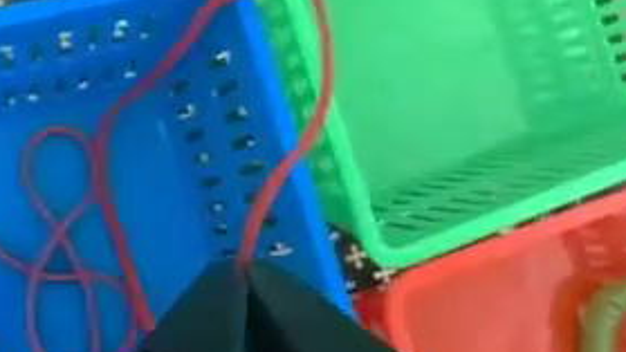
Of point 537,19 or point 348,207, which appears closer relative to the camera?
point 348,207

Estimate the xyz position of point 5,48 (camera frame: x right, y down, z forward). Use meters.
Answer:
(-0.070, -0.029, 0.156)

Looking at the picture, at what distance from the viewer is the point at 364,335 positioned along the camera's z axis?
0.081 m

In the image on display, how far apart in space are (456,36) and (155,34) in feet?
0.385

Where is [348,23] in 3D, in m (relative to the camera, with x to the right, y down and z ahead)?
(0.010, -0.050, 0.241)

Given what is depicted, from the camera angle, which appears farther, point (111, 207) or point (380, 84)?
point (380, 84)

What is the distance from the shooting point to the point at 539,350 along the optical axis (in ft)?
0.840

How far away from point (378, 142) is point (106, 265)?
3.75 inches

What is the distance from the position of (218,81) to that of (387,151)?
3.02 inches

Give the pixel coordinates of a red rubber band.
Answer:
(149, 182)

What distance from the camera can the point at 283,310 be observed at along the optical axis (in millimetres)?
86

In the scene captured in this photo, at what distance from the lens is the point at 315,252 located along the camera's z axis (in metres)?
0.169

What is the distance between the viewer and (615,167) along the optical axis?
0.669ft

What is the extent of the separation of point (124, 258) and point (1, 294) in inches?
1.38

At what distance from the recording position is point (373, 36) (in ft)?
0.803

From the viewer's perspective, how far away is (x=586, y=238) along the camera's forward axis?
0.880 ft

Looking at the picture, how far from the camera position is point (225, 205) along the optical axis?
0.658ft

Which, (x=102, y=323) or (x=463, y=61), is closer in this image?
(x=102, y=323)
